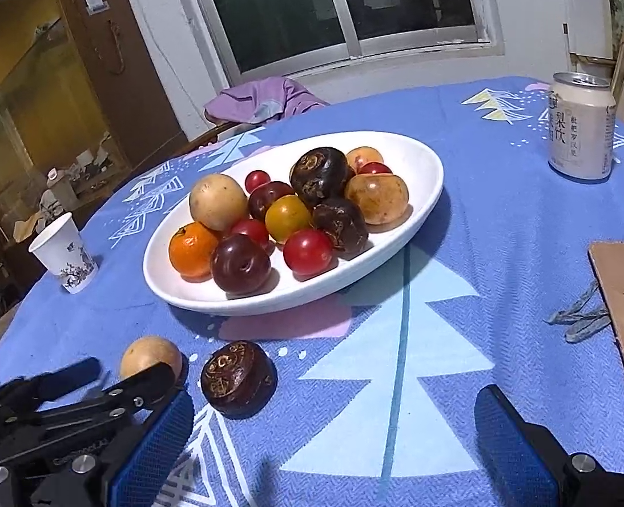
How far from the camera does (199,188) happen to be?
0.25 m

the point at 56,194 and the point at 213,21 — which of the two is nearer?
the point at 56,194

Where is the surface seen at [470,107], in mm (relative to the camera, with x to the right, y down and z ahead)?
(217, -212, 430)

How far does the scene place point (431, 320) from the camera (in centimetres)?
18.6

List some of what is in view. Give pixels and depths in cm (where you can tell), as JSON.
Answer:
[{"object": "oval dish", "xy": [425, 176]}, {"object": "periwinkle-blue tablecloth", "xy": [476, 256], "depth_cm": 21.2}]

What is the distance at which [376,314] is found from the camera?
202 mm

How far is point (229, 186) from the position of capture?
0.26 m

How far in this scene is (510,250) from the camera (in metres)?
0.20

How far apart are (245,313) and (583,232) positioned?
0.774 feet

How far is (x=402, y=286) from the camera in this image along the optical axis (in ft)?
0.70

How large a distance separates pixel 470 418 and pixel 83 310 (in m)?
0.38

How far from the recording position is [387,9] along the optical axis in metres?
1.16

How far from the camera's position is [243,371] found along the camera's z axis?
0.17 meters

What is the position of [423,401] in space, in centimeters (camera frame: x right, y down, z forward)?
(5.2, 6.9, 14.8)

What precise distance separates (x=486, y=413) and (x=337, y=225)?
144 millimetres

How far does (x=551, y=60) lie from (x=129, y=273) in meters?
1.54

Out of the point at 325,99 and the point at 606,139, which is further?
the point at 325,99

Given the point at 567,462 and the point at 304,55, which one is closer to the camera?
the point at 567,462
